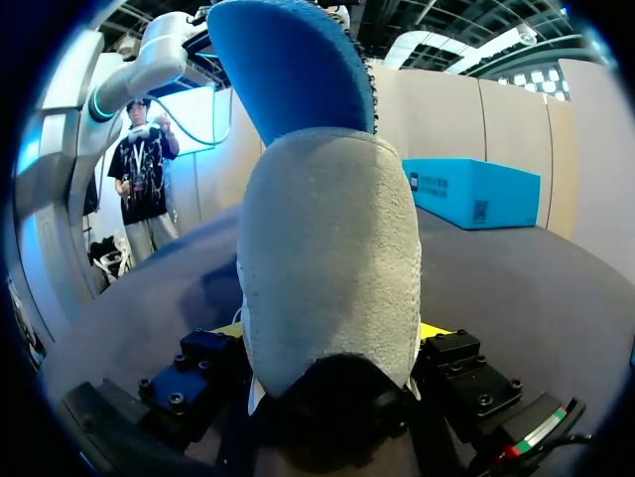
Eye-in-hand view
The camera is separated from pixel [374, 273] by 6.6 centimeters.
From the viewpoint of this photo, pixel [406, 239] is 7.2 centimeters away.
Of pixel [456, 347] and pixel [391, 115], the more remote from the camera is pixel [391, 115].
